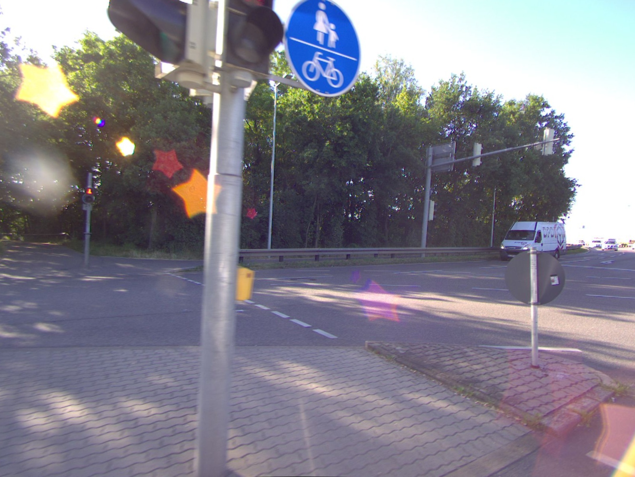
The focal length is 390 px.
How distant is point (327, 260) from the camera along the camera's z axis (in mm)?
18448

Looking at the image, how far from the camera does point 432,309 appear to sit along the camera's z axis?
7.76m

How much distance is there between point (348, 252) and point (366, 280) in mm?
11287

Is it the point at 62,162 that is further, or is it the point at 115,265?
the point at 62,162

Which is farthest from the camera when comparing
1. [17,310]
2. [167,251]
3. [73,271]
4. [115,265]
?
[167,251]

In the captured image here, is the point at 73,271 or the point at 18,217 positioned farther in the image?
the point at 18,217

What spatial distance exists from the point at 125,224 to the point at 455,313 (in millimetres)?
18507

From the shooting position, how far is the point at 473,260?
22.3 meters

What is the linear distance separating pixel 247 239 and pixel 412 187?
13.8 metres

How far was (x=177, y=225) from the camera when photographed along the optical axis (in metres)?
19.5

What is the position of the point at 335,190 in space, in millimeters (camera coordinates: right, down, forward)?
(994, -2581, 22011)

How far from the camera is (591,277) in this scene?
14.6 metres

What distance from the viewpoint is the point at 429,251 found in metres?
24.3

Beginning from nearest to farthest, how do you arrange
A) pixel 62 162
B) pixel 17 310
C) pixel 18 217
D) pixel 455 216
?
1. pixel 17 310
2. pixel 62 162
3. pixel 455 216
4. pixel 18 217

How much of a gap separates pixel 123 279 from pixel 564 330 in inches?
399

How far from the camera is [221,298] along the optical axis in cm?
788

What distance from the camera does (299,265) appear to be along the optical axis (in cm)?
1678

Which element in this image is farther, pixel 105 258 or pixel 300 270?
pixel 105 258

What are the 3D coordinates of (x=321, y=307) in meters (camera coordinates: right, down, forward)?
(0.07, 1.27, 7.49)

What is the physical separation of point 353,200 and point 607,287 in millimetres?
15759

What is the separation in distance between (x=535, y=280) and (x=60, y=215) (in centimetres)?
3352

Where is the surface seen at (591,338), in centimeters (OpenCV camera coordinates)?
(417, 146, 612)

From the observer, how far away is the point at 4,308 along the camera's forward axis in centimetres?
622
